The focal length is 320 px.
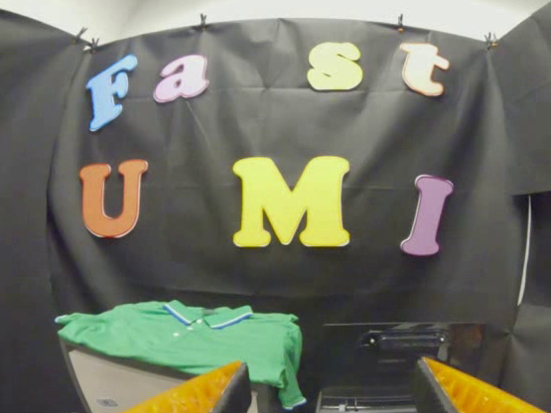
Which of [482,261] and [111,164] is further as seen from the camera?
[111,164]

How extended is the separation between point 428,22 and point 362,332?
1.240 meters

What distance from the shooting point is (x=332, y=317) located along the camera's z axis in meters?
0.947

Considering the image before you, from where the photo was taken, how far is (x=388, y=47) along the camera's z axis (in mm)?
951

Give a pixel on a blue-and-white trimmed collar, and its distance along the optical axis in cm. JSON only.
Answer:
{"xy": [230, 320], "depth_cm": 54.7}

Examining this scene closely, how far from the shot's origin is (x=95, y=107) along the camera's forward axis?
105.8cm

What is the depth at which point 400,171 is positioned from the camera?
0.926 m

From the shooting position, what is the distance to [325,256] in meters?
0.943

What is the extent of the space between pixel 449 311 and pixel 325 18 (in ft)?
4.214

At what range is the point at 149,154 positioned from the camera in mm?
1032

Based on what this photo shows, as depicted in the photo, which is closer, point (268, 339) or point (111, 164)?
point (268, 339)

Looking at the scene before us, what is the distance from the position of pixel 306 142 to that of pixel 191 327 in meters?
0.688

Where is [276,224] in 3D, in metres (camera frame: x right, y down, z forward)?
(0.002, 0.062, 0.952)

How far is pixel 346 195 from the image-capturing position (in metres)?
0.937

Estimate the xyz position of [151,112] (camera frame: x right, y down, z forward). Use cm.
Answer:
(-45.5, -38.9, 103.9)

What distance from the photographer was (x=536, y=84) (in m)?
0.646

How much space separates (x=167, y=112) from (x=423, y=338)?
1.076 m

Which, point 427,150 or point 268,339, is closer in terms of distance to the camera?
point 268,339
